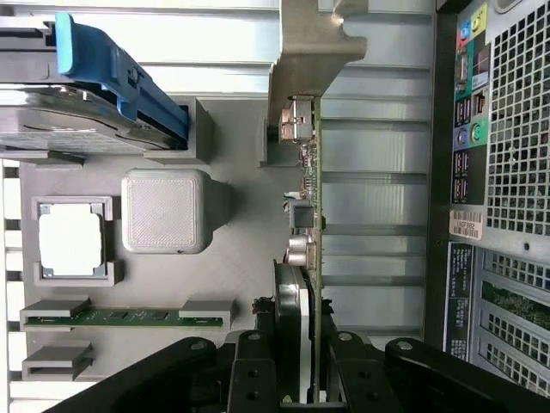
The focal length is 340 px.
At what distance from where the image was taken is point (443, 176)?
0.240m

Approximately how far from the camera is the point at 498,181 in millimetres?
192

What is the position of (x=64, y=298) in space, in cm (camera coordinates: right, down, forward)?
(-15.6, 6.6, 24.9)

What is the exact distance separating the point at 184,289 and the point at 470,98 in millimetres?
239

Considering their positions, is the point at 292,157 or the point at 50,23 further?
the point at 292,157

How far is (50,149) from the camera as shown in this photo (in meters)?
0.208

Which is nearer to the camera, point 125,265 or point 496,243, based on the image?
point 496,243

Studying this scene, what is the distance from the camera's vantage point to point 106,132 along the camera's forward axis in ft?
0.504

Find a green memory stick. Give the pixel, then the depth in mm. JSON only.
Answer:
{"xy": [129, 317], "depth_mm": 238}

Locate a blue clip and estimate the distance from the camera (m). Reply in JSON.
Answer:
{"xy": [120, 73], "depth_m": 0.111}

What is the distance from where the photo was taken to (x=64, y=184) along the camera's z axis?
24.8cm

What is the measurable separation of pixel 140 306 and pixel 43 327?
6.3 centimetres

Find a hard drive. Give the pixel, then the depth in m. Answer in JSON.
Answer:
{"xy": [69, 120], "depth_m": 0.128}

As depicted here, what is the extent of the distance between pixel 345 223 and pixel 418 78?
0.398 ft

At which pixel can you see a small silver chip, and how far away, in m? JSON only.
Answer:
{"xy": [70, 241], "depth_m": 0.236}

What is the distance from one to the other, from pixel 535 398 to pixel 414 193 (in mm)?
195

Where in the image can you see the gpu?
[314, 215]

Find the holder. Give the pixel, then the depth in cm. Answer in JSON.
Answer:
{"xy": [208, 309], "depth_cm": 23.4}

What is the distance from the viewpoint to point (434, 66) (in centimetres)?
23.6

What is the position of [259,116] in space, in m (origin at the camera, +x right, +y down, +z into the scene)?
(-0.010, -0.069, 0.249)

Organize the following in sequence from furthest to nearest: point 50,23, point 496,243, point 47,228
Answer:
point 47,228 → point 496,243 → point 50,23

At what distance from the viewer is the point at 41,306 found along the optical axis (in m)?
0.236

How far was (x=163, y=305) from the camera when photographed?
0.836 feet
